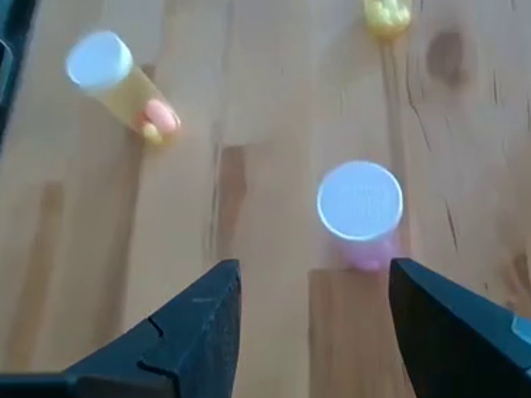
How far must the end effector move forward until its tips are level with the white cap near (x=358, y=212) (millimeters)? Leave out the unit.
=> 41
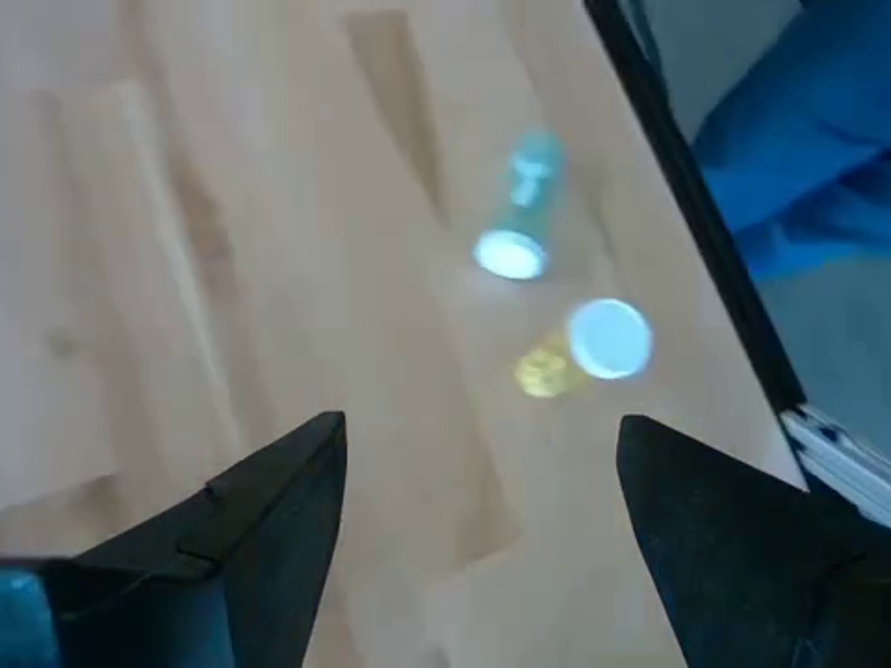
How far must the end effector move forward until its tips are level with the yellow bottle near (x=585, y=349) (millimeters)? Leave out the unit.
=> 127
